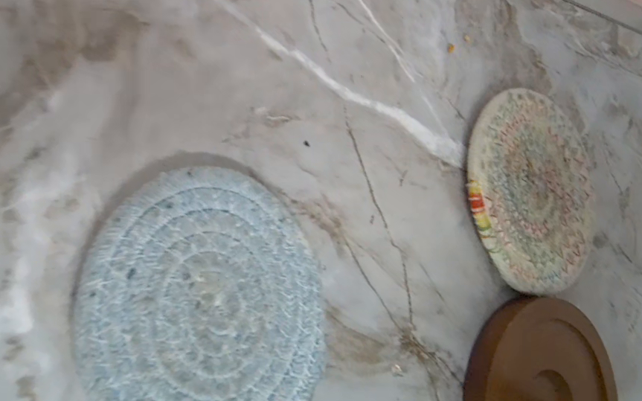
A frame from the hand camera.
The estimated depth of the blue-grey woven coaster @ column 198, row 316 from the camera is 7 in.
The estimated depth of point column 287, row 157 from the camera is 9 in.
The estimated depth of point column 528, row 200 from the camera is 12 in.
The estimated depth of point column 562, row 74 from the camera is 14 in.
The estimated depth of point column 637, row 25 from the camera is 18 in.
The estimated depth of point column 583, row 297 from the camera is 14 in.
